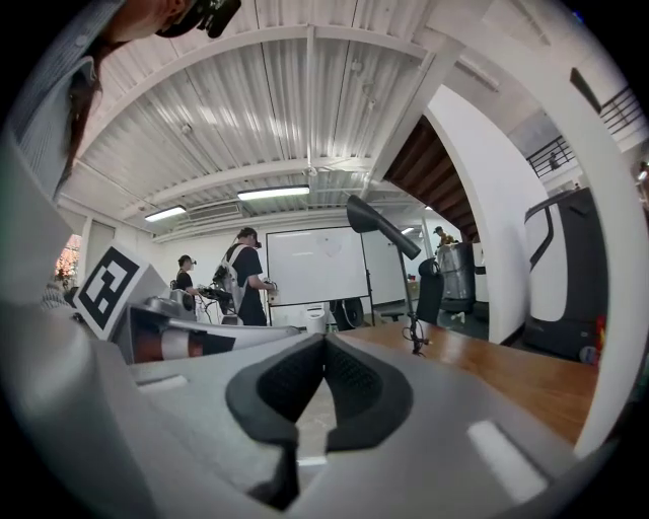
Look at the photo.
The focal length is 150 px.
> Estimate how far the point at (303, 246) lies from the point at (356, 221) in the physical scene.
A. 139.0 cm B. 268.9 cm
A. 139.0 cm
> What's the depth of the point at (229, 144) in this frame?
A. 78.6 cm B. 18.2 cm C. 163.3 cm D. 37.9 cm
C. 163.3 cm
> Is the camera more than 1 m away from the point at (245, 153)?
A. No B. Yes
B. Yes
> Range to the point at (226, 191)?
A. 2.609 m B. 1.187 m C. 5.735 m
A. 2.609 m
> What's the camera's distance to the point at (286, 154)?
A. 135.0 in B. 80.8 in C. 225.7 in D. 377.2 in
B. 80.8 in
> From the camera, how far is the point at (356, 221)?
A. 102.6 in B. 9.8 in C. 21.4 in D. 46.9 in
C. 21.4 in
